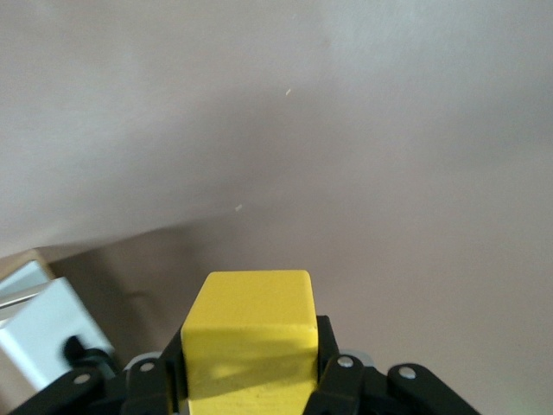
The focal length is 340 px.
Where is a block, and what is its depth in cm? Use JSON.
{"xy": [251, 341], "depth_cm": 11.9}
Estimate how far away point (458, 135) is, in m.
0.371
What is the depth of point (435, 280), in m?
0.444
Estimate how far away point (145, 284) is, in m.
0.490
